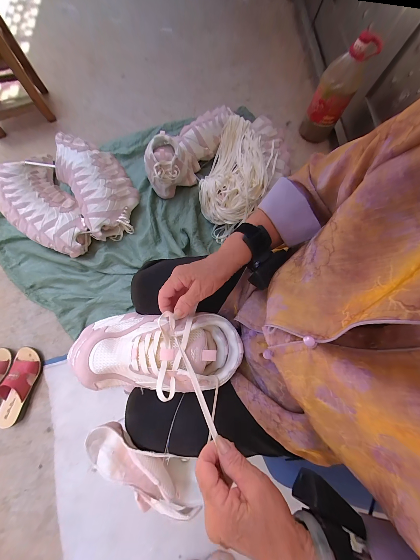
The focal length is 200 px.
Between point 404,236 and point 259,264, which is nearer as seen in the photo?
point 404,236

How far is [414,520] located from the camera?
0.15 metres

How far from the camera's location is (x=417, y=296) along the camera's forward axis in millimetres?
126

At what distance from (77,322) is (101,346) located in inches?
19.95

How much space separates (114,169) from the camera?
0.82 meters

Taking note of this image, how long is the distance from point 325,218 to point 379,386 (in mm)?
218

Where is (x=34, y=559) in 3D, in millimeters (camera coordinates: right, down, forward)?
(-489, 777, 561)

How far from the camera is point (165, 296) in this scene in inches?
11.24

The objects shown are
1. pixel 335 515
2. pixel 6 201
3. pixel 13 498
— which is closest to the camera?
pixel 335 515

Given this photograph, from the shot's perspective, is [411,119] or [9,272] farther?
[9,272]

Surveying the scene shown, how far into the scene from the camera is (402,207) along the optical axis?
169 millimetres

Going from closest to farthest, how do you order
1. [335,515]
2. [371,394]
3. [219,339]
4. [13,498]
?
[371,394] < [335,515] < [219,339] < [13,498]

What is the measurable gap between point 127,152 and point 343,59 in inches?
39.02

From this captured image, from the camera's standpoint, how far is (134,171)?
2.990ft

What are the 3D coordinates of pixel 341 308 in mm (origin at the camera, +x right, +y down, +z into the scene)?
(124, 27, 190)

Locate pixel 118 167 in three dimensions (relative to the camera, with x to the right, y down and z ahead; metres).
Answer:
(-0.376, -0.464, 0.831)

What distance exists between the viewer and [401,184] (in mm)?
163

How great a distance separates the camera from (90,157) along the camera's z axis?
77.6 cm

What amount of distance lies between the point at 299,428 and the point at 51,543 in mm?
832

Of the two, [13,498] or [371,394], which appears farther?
[13,498]

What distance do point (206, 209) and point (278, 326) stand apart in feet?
2.30

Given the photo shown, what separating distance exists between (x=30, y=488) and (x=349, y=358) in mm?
944

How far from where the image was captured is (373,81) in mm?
877
